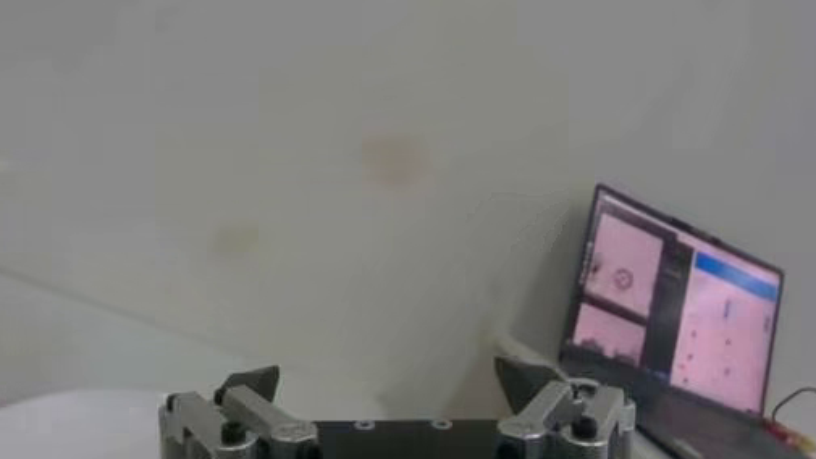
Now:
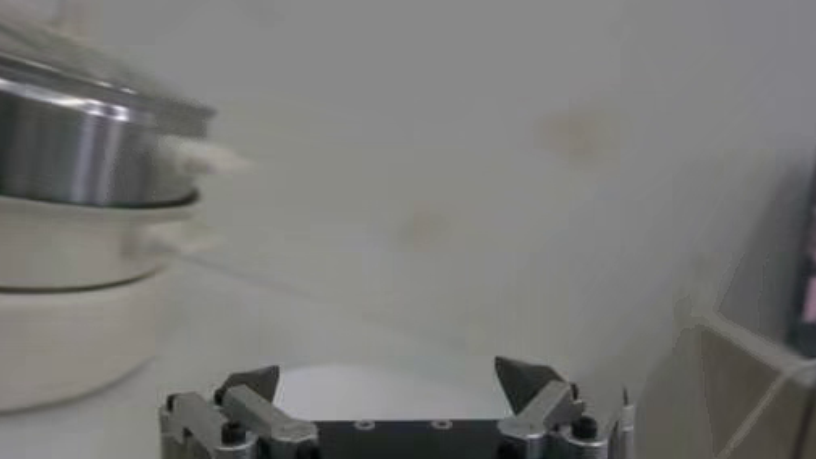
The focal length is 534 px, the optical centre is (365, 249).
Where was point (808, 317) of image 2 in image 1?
[576, 340]
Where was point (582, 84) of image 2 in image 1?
[399, 113]
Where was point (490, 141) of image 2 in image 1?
[309, 160]
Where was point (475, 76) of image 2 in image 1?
[297, 94]
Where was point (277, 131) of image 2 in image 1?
[81, 129]
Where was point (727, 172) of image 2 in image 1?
[523, 206]
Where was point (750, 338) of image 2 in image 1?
[530, 358]
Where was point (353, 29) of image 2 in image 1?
[173, 31]
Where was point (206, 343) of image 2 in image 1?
out of view
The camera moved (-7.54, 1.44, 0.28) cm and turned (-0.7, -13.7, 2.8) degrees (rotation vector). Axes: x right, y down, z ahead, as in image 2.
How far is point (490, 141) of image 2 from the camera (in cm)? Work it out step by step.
In image 1: (309, 160)
Lens distortion: small
Corrected for the turn = (309, 160) rotated by (0.7, 13.7, -2.8) degrees = (433, 153)
Shift in x = 433 - 490 = -57 px
Pixels from centre = 433 - 365 = 68 px
Depth = (focal length · move right - pixels from centre · move ahead) / shift = (534 · (-7.54) - 68 · 0.28) / (-57) = (-4026.36 - 19.04) / (-57) = -4045.4 / (-57) = 71.0 cm
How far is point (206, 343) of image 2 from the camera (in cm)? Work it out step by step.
In image 1: out of view, so can't triangulate
Estimated depth ≈ 52.3 cm
